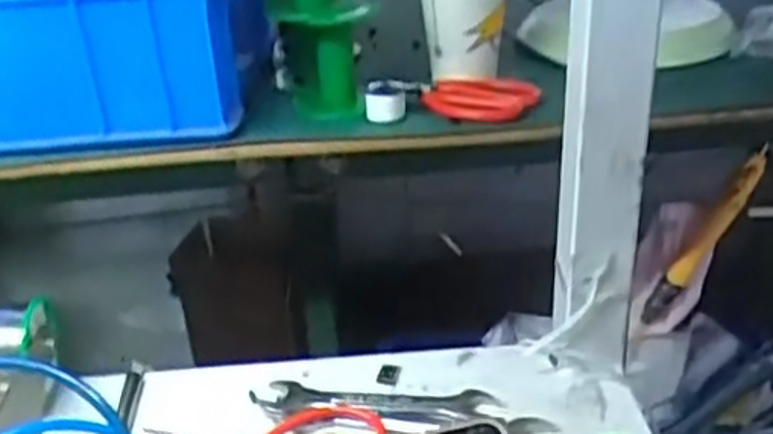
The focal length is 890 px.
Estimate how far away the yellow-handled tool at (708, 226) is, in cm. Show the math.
Opposite edges: (768, 149), (643, 325)
Real size parallel to the image plane ≈ 20.1 cm
Size in the image = √((768 − 643)² + (325 − 149)²) = 216 px
Depth = focal length × real size ÷ size in the image = 890 × 20.1 ÷ 216 = 82.8 cm
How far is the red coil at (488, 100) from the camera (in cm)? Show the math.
Opposite edges: (421, 100), (540, 100)
Real size parallel to the image plane ≈ 8.9 cm
Size in the image = 540 − 421 = 119 px
Depth = focal length × real size ÷ size in the image = 890 × 8.9 ÷ 119 = 66.6 cm
